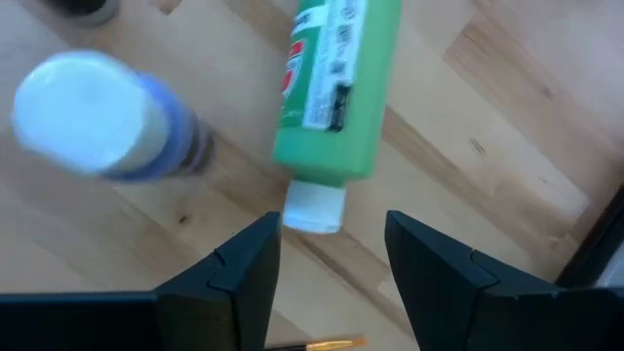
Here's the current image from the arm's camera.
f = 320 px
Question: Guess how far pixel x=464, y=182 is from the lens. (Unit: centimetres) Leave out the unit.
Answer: 19.2

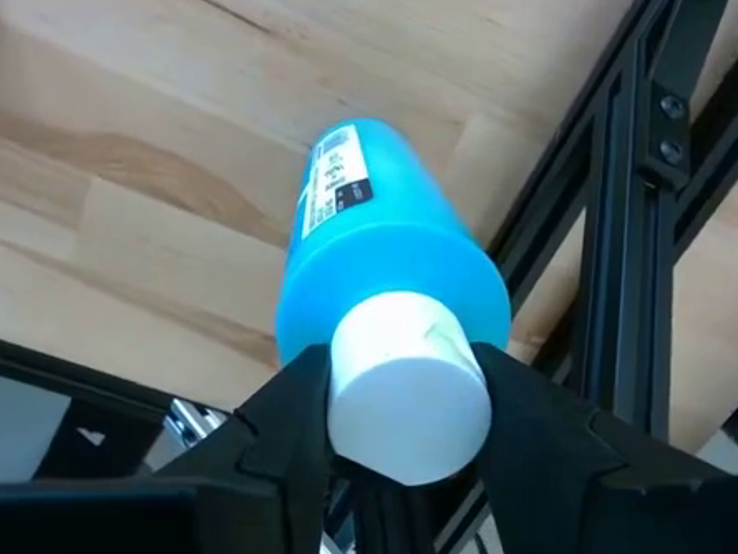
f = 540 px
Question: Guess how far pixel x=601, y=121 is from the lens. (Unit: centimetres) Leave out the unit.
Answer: 19.8

